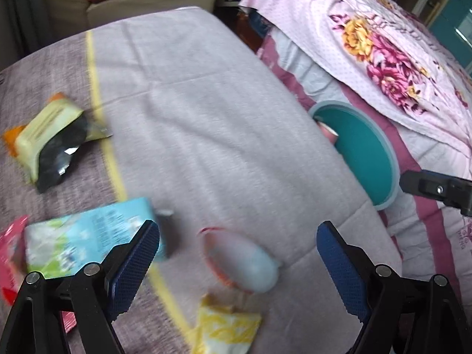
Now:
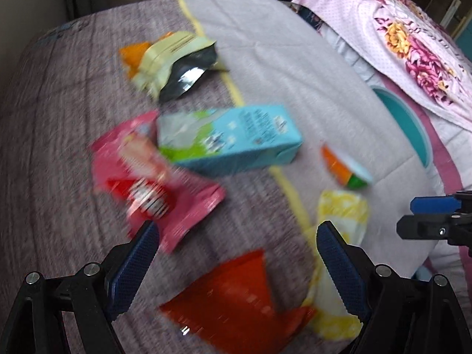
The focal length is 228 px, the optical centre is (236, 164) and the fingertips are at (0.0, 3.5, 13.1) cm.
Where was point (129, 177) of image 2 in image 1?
[13, 288]
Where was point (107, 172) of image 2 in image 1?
[2, 279]
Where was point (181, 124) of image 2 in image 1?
[41, 235]
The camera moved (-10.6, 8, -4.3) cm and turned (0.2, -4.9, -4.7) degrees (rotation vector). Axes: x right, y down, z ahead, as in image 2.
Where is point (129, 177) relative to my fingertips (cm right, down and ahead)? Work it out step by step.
Same point in image 1: (13, 288)
Lens distortion: too large to triangulate
Estimated depth ≈ 15.3 cm
Right of the camera ≈ -7.8 cm
Down from the camera ≈ 0.9 cm
From the fingertips = (right, down, depth) - fingertips = (-7.8, 0.9, 15.3) - (0.0, 3.5, 13.1) = (-7.8, -2.6, 2.2) cm
Would closing now pinch that exact spot? no
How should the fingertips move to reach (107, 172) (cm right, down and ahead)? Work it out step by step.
Same point in image 1: (2, 279)
Lens distortion: too large to triangulate
Estimated depth ≈ 15.7 cm
Right of the camera ≈ -10.0 cm
Down from the camera ≈ 0.6 cm
From the fingertips = (right, down, depth) - fingertips = (-10.0, 0.6, 15.7) - (0.0, 3.5, 13.1) = (-10.0, -2.9, 2.6) cm
Would closing now pinch that exact spot? no
